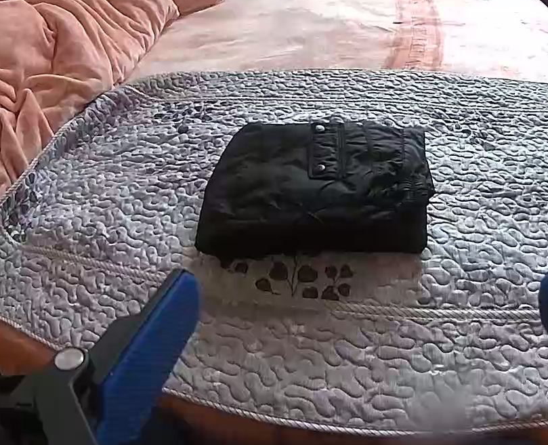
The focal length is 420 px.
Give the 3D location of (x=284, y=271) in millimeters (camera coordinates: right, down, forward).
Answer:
(14, 68, 572)

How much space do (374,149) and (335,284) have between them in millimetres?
208

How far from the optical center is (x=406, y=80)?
87.9 centimetres

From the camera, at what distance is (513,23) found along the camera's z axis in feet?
3.606

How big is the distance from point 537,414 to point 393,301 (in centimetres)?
23.5

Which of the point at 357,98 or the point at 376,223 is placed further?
the point at 357,98

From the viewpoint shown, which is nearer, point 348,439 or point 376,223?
point 348,439

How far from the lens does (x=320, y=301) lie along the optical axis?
53.7 cm

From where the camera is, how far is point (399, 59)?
98.2cm

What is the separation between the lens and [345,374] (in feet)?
1.525

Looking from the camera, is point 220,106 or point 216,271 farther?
point 220,106

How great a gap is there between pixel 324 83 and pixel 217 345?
0.645m

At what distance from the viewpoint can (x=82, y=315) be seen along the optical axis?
581 millimetres

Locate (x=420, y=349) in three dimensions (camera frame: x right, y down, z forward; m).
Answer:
(0.167, 0.158, 0.464)

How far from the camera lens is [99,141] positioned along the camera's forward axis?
87.3 cm

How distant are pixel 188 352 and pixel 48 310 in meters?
0.262

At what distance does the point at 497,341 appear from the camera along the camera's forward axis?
0.443m

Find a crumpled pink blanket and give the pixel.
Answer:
(16, 53)

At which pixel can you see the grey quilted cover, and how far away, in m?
(538, 189), 0.579 m
